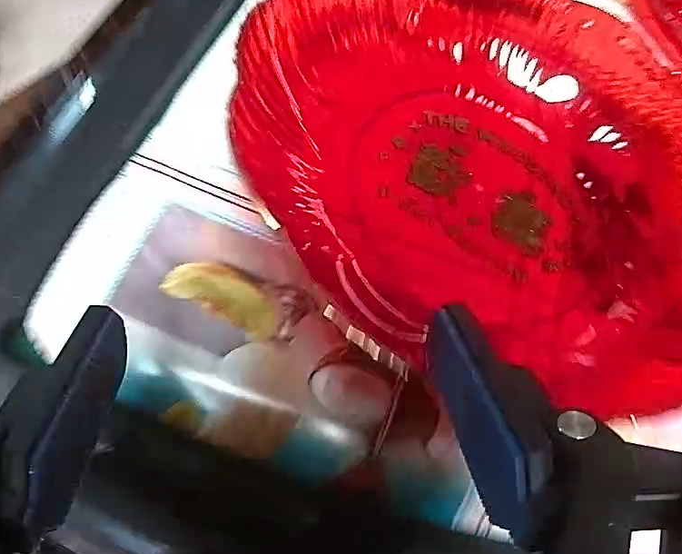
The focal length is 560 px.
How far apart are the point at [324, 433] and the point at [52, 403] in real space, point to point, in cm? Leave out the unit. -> 9.2
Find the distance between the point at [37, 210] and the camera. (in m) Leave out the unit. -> 0.164
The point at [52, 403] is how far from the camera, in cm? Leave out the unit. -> 7.9
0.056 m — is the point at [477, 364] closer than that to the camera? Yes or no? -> No.
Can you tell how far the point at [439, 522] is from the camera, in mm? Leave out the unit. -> 154
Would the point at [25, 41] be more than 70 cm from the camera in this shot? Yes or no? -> Yes.
